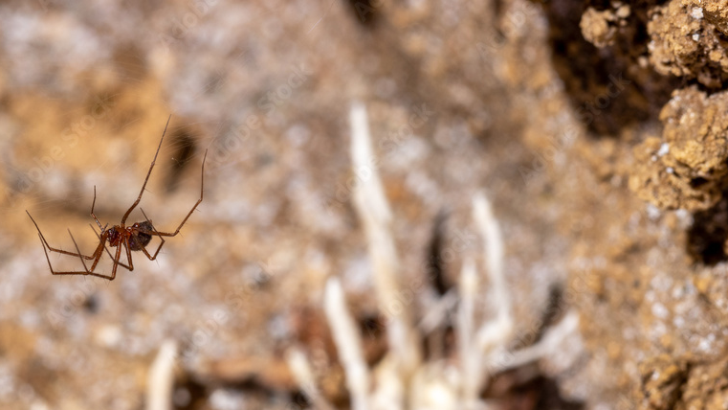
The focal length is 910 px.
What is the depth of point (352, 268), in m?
0.074
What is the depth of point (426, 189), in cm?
7.6
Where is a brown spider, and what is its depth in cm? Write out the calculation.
Pixel: (121, 232)
Endpoints: (56, 274), (204, 178)
Size in the image = √((204 - 56)² + (274 - 178)²) = 176 px
True size ≈ 1.1 cm
Distance = focal length × true size / size in the image = 910 × 1.1 / 176 = 5.7 cm
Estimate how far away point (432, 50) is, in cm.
7.2
